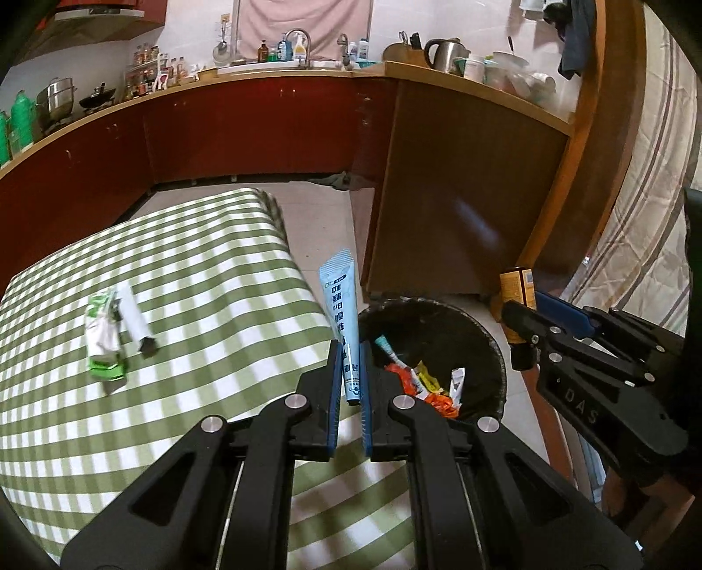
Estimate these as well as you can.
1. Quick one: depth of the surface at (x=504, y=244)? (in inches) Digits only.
31.6
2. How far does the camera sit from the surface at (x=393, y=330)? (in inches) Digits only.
15.3
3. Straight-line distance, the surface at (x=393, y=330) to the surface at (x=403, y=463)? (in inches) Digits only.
10.5
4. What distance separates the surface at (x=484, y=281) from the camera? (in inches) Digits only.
36.6
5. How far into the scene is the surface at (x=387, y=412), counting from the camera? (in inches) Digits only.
3.1
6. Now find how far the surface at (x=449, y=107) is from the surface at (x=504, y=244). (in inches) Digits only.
19.7
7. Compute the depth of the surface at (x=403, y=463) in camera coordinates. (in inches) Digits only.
5.0
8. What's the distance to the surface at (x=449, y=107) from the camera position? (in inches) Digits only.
19.9
